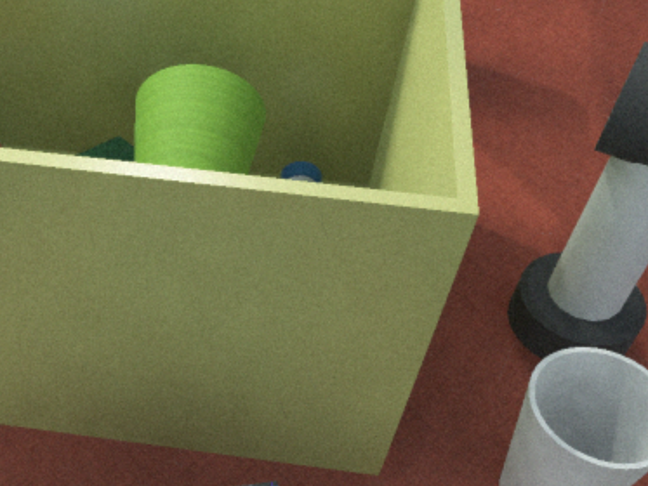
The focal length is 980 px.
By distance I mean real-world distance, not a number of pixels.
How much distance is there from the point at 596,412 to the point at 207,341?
231 mm

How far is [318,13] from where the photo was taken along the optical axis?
0.66 metres

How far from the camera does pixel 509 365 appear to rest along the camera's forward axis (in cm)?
67.0

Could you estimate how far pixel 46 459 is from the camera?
22.26 inches

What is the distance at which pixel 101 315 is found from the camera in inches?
19.55

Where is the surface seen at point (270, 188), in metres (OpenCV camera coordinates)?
(-0.024, -0.024, 0.433)

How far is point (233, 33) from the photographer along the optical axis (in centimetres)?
67.3

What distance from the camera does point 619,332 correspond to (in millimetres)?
657

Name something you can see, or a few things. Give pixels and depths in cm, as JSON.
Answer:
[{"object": "cup", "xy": [596, 424], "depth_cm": 59.2}]

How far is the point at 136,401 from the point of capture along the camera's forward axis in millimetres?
552

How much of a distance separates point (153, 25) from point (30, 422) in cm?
28.0

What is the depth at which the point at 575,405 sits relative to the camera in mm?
590

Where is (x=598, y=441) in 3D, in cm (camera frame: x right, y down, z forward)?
(15.5, 11.5, 59.6)
